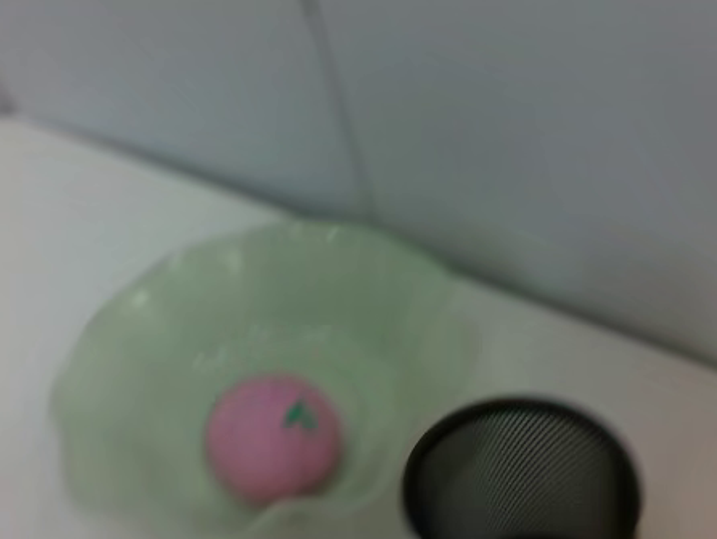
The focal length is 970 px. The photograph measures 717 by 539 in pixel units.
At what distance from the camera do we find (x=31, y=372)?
596mm

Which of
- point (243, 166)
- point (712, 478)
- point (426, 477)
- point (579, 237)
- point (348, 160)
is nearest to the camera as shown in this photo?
point (426, 477)

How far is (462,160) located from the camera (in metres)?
0.525

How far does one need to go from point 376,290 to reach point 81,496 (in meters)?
0.188

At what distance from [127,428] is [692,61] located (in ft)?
1.056

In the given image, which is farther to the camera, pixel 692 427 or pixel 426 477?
pixel 692 427

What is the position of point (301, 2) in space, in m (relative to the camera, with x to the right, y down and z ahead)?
(-0.030, -0.141, 0.522)

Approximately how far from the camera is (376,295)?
0.533 meters

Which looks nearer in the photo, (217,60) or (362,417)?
(362,417)

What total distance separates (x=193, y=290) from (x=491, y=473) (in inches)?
9.06

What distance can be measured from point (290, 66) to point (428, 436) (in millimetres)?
280

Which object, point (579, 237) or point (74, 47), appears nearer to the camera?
point (579, 237)

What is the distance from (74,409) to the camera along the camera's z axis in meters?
0.491

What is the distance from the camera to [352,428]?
1.654 ft

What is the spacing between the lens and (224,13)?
1.880 feet

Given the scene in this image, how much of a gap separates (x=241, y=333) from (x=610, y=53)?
0.257 m

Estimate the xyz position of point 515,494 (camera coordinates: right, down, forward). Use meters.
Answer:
(0.065, 0.094, 0.405)

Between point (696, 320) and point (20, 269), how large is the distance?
449mm

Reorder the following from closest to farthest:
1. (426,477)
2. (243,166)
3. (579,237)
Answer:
1. (426,477)
2. (579,237)
3. (243,166)

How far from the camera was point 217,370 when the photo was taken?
0.550 metres

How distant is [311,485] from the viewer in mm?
459

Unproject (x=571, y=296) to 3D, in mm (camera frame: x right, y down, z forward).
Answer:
(117, 15, 541)

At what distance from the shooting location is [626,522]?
341 millimetres
